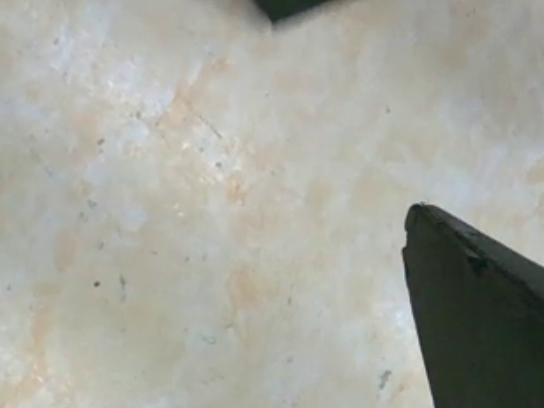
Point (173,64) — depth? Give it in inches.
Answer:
Close to 14.1 in.
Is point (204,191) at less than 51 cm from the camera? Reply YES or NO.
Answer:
YES
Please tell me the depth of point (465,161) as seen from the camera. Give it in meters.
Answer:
The depth is 0.457 m.
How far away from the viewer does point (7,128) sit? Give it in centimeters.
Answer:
Somewhere near 31.6 cm.
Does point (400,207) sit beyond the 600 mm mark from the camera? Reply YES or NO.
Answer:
NO
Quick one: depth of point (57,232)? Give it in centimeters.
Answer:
Around 33.0 cm.
